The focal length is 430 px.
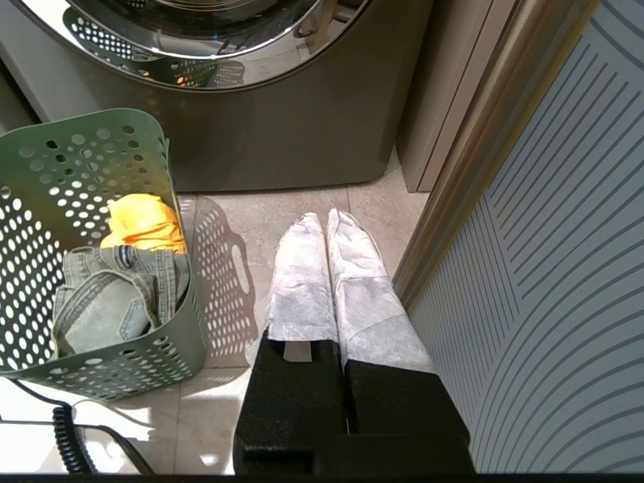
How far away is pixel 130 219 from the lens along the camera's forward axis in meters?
0.740

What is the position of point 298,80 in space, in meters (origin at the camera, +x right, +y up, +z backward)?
(-0.040, 0.261, -0.697)

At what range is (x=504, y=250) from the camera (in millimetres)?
389

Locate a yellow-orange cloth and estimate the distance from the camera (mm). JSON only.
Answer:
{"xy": [142, 225], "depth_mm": 739}

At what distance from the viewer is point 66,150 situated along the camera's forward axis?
2.175ft

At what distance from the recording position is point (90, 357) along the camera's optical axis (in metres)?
0.466

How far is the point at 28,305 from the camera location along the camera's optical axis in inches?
24.12

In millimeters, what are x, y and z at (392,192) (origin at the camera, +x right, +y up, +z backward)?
(153, 110, -975)

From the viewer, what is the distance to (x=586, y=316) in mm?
293

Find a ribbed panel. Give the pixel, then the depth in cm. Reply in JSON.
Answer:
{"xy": [595, 268], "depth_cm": 28.5}

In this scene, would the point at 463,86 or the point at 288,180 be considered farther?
the point at 288,180

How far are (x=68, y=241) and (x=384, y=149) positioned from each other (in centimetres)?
63.3

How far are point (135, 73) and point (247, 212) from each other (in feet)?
1.188

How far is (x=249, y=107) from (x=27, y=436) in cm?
56.6

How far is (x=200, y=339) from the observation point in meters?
0.641

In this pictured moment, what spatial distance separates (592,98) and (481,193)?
0.507 ft

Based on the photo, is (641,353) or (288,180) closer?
(641,353)

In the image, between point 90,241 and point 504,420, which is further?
point 90,241

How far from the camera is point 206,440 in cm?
68.5
